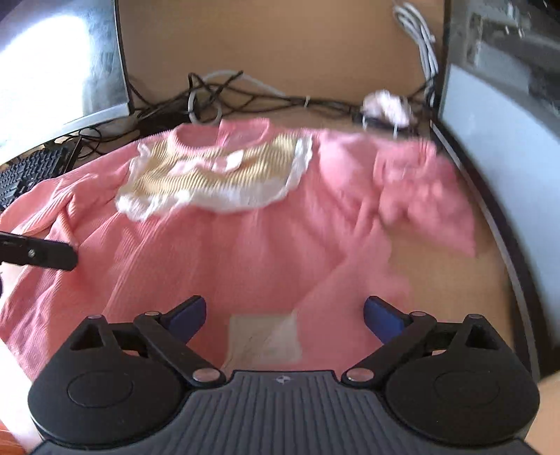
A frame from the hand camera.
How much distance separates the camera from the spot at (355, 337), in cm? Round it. 14 cm
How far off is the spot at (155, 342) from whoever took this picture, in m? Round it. 0.07 m
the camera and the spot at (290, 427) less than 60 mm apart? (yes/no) yes
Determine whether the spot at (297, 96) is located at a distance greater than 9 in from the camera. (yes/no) yes
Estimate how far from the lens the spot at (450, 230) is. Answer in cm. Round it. 20 cm
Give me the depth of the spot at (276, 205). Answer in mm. 210 mm
